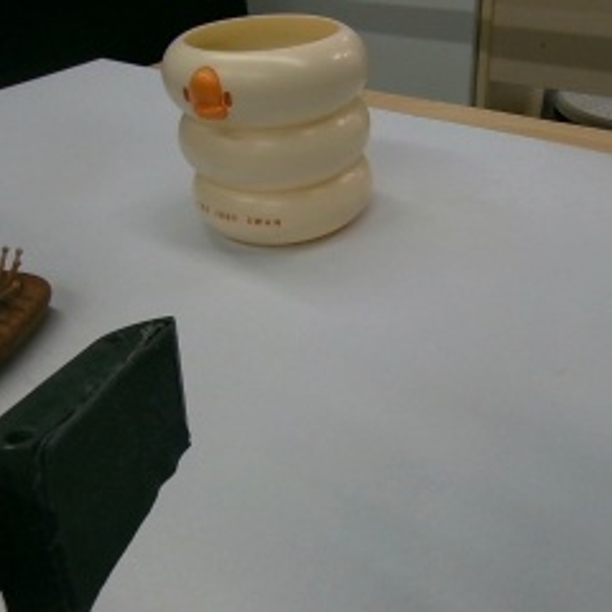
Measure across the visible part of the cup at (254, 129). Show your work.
Physical span ≈ 9.6 cm
Endpoints: (179, 133), (368, 125)
Span in pixels = √((368 − 179)² + (133 − 125)²) = 189 px
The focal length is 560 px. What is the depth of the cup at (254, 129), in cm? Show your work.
Depth = focal length × physical span ÷ span in pixels = 560 × 9.6 ÷ 189 = 28.4 cm
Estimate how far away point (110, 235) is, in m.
0.318
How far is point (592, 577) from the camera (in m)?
0.158
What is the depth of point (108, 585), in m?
0.161
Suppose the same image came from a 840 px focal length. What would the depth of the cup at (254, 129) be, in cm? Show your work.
Depth = focal length × physical span ÷ span in pixels = 840 × 9.6 ÷ 189 = 42.7 cm
